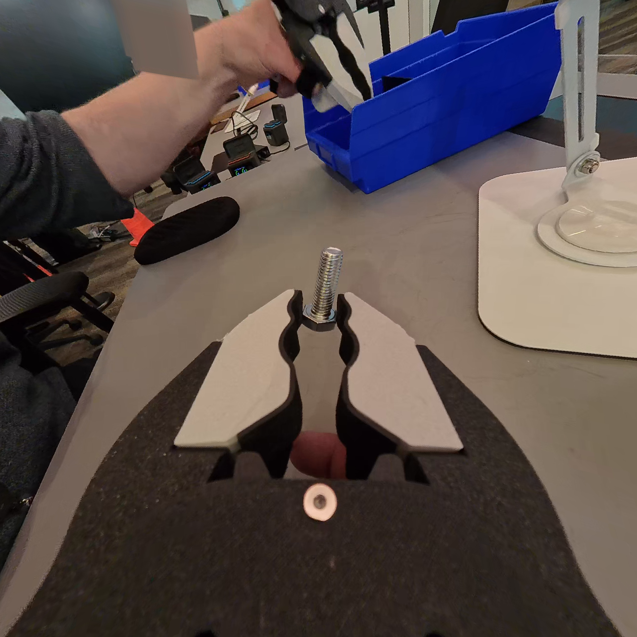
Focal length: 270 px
- the grey counter near (396, 262) ↔ the silver bolt near (327, 279) distance (inches): 7
- the grey counter near (396, 262) camera distance (inches): 10
- distance from camera to the silver bolt near (327, 279) (inches): 5
- distance camera to the spot at pixel (556, 196) (inches): 10
- nearer item, the spot at pixel (593, 467) vs the spot at pixel (431, 364): spot at pixel (431, 364)
